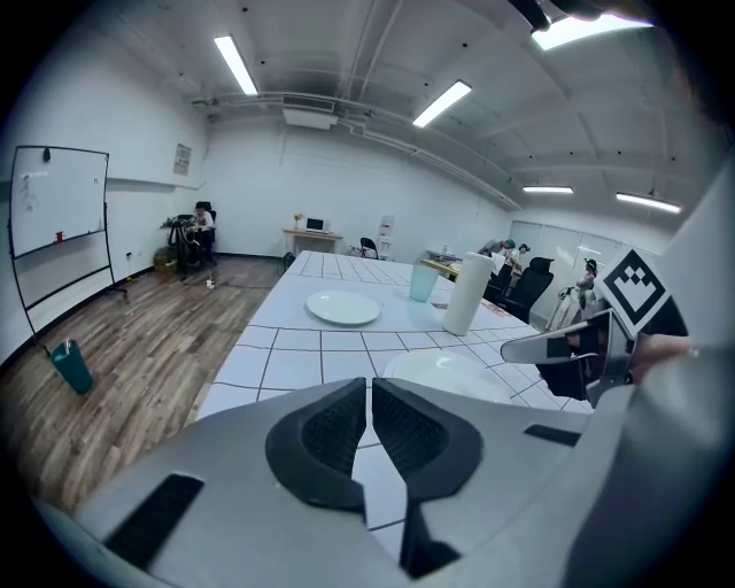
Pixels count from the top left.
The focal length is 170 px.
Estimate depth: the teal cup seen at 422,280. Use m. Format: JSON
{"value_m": 0.48}

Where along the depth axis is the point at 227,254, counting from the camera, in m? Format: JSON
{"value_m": 3.14}

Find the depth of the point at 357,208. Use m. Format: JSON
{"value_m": 3.49}

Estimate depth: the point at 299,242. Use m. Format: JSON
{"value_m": 3.45}

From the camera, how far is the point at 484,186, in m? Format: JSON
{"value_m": 3.48}

